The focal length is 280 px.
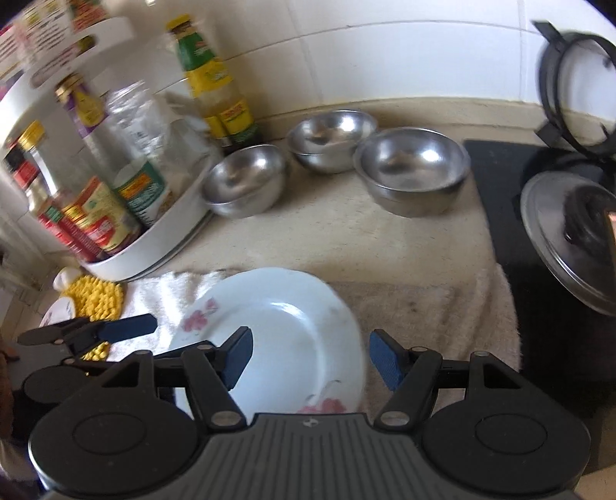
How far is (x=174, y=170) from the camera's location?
0.357 metres

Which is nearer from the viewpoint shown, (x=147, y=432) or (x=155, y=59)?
(x=147, y=432)

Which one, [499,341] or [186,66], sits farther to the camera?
[186,66]

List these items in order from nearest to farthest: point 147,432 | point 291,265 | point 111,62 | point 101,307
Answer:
point 147,432 → point 291,265 → point 101,307 → point 111,62

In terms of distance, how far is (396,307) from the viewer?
227 millimetres

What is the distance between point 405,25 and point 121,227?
0.457 m

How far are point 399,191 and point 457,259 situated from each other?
0.083 meters

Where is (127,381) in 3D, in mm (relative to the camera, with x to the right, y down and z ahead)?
(-56, 37, 72)

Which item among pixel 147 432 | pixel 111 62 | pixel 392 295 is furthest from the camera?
pixel 111 62

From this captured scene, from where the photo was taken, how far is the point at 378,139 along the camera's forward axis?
0.282 metres

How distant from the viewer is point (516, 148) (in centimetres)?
29.7

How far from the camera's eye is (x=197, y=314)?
0.830 ft

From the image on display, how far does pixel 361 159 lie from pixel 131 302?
32.9 centimetres

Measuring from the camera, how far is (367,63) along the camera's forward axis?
0.337 m

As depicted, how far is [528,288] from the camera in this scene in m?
0.194

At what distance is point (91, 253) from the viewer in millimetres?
324

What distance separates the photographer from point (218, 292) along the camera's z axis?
0.848 feet

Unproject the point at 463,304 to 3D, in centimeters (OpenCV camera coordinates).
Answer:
(12.5, 3.3, 20.7)

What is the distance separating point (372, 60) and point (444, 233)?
273mm

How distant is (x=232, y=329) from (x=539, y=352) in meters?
0.260

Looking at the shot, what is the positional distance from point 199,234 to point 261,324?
0.191 meters

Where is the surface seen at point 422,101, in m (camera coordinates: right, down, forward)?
(0.169, -0.238, 0.353)
